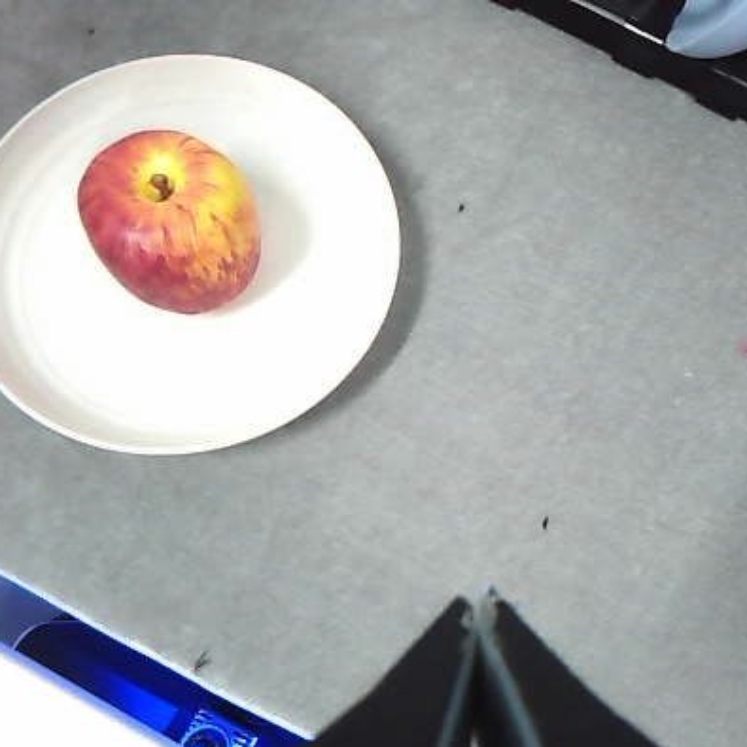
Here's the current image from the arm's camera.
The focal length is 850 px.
Input: If you read the photo like a line of English text, does the plate at (129, 377) come after or before the middle?
Output: Before
Input: Which way should the apple slide to get farther from the centre of the photo, left or right?
Output: Left
Input: Would recording the width of the plate at (129, 377) in place of the width of the apple underestimate or overestimate the true width of the apple?
Output: Overestimate
Input: Someone mistakenly called the bigger of these two the smaller one. Which did they call smaller, the apple or the plate at (129, 377)?
Output: The plate
Input: If the apple were pushed a little toward the left edge of the frame, would it get farther from the centre?
Output: Yes
Input: If I push the plate at (129, 377) from its right side, will it move away from the centre or toward the centre of the photo?
Output: Away from the centre
